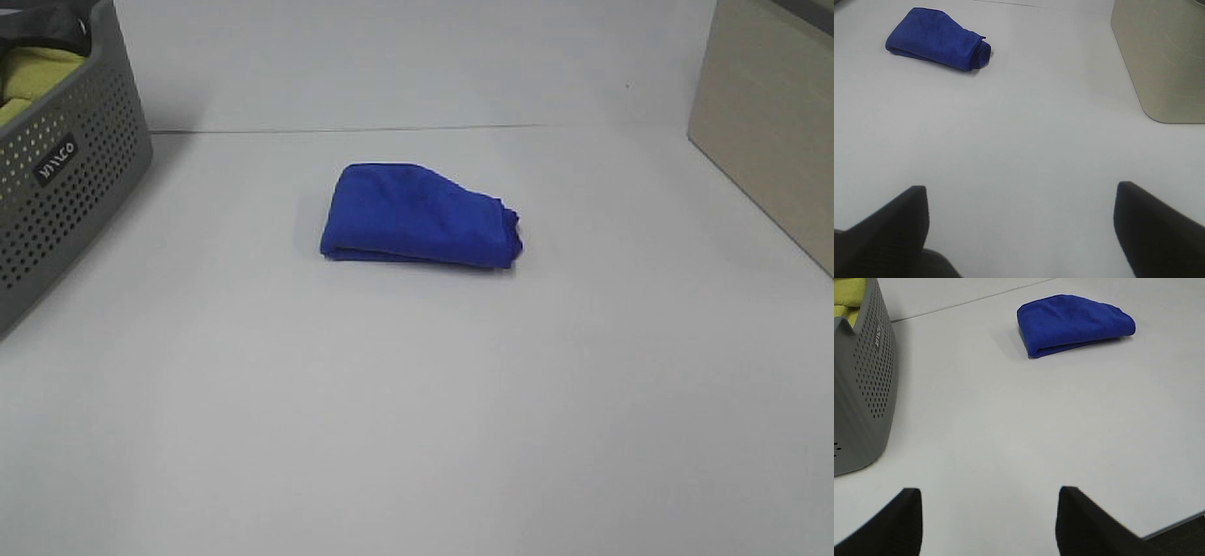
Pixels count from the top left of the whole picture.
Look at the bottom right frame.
**Question:** If the end effector travels 10 cm straight along where it's pointed, does it stop short of the basket at (835, 405)? Write 1 for yes and 0 for no.
**Answer:** 1

**Question:** What's the horizontal offset of the basket at (835, 405) from the tool tip in this view? Give it in centimeters.
**Answer:** left by 15.8 cm

